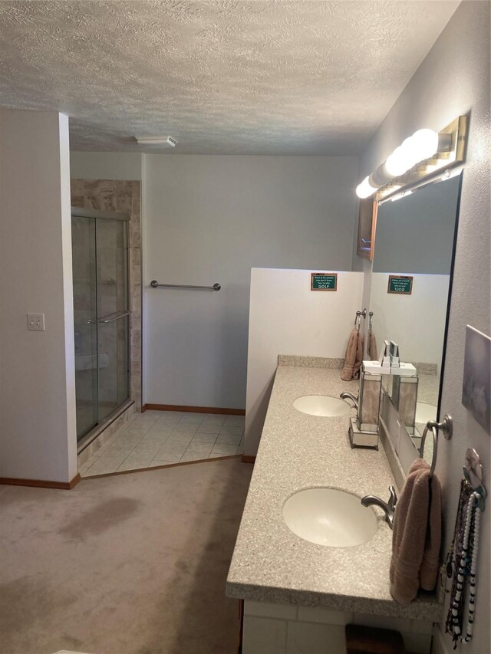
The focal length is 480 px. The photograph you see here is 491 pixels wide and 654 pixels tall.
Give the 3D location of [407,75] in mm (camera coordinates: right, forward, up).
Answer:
(646, 1931, 1002)

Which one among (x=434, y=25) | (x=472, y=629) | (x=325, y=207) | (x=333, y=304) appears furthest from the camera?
(x=325, y=207)

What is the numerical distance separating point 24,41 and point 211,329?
2823 mm

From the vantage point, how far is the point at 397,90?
6.92ft

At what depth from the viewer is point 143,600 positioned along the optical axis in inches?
83.8

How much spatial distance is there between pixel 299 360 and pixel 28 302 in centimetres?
177

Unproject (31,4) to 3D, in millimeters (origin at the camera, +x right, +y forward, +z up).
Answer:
(-649, 1474, 982)

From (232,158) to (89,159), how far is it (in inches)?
47.3

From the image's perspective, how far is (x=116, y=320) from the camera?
4.12 metres

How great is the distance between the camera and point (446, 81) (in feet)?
4.74

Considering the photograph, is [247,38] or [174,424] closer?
[247,38]

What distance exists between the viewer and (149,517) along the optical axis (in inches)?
109

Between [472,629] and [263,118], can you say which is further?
[263,118]

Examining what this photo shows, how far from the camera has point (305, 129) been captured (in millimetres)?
2990

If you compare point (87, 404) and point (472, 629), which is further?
point (87, 404)

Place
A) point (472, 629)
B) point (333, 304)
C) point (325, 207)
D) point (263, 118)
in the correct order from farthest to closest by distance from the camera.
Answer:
1. point (325, 207)
2. point (333, 304)
3. point (263, 118)
4. point (472, 629)

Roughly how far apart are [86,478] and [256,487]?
199cm

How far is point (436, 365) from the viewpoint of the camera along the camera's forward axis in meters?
1.36

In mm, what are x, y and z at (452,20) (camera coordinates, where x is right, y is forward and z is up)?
(603, 1413, 894)

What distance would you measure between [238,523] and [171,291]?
7.24 ft

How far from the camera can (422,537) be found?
1.15 m

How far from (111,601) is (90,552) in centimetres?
39

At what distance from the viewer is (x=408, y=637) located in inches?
49.6
